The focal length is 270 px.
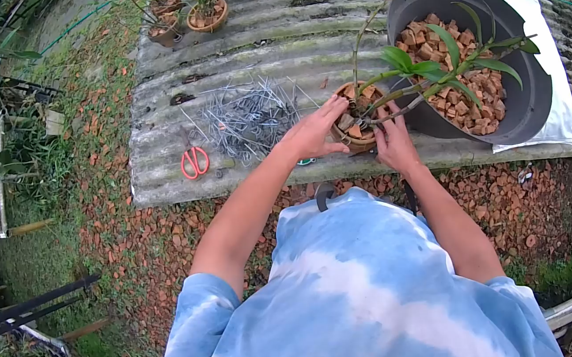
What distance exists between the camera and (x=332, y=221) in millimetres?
400

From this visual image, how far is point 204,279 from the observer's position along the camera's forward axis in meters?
0.310

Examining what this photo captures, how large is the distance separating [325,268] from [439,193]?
0.982 feet

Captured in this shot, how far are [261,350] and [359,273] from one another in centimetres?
12.9

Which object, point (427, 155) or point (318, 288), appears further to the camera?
point (427, 155)

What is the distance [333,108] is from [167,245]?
134.5 centimetres

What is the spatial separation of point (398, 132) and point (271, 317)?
45.1 centimetres

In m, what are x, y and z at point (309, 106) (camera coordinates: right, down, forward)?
(0.071, -0.228, 0.832)

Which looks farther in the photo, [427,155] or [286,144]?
[427,155]

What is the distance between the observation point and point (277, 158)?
1.647 ft

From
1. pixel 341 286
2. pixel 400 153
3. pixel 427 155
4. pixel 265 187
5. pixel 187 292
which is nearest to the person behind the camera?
pixel 341 286

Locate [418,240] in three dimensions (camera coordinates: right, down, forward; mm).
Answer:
(186, 86, 345)

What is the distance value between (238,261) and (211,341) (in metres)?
0.157

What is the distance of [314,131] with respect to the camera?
20.65 inches

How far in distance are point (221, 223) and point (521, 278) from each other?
171.7 centimetres

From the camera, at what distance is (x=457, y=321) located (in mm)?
174

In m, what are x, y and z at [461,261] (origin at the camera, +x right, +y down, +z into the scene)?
(0.272, 0.124, 0.343)

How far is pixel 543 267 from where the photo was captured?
40.85 inches

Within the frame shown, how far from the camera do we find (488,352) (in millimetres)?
141

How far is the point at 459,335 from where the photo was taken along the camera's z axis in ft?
0.522

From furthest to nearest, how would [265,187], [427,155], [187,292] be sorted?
[427,155] → [265,187] → [187,292]

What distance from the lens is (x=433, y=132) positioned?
0.744 metres
